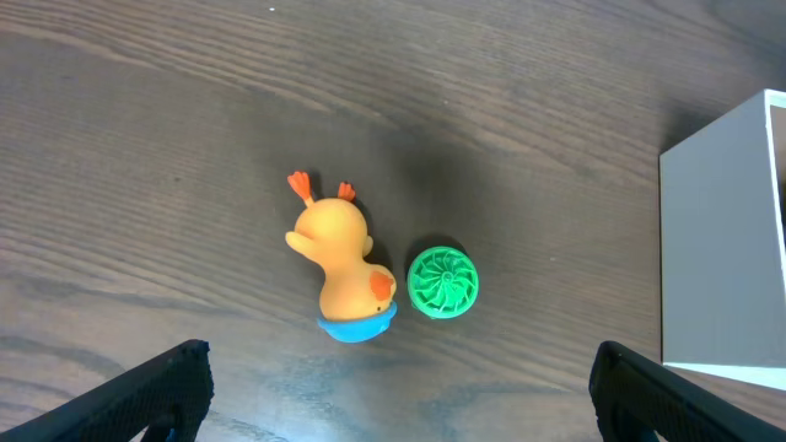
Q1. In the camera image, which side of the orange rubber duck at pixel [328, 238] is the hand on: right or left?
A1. Right

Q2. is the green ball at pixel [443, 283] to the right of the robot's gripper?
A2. Yes

